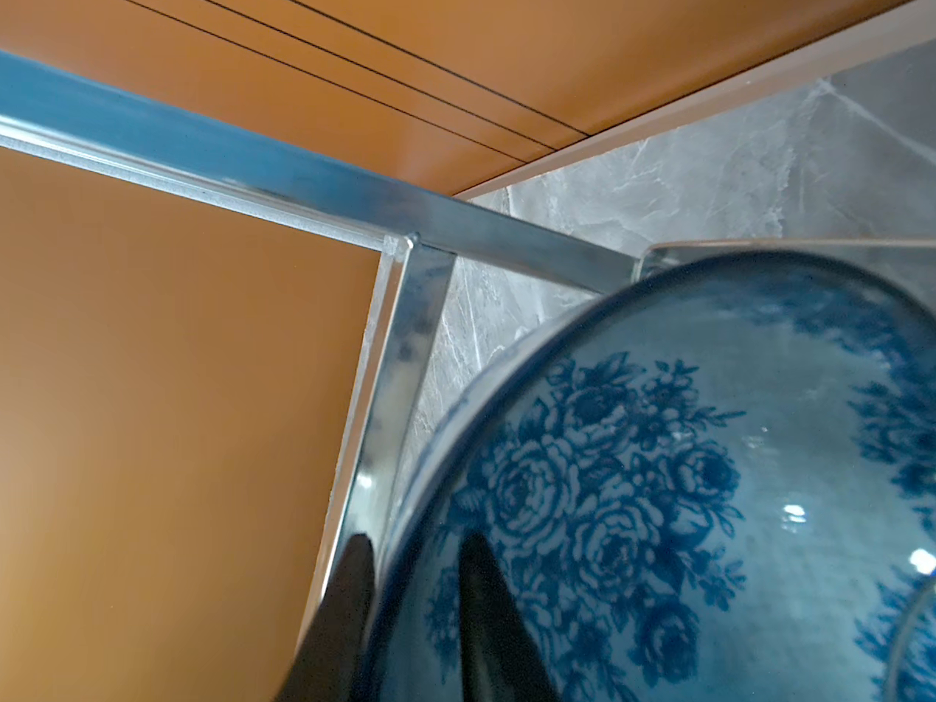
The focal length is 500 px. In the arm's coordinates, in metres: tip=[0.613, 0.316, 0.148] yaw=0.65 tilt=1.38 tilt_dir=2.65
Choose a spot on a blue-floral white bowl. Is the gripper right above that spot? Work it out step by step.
Blue-floral white bowl: pixel (746, 581)
Going straight down, the gripper lands at: (581, 576)
Error right in the picture ≈ 0.011 m
Error up in the picture ≈ 0.001 m
Picture right, in the arm's axes = (cos(yaw), sin(yaw)) = (cos(0.65), sin(0.65)) = (0.796, 0.605)
Picture up, in the arm's axes = (-sin(yaw), cos(yaw)) = (-0.605, 0.796)
Move = error right * picture right + error up * picture up = 0.011 * (0.796, 0.605) + 0.001 * (-0.605, 0.796) = (0.008, 0.007) m
New position = tip + move = (0.613, 0.316) + (0.008, 0.007) = (0.621, 0.323) m
Length of the move = sqrt(0.008^2 + 0.007^2) = 0.011 m
Lined up (within 0.02 m)? 0.011 < 0.02, so yes
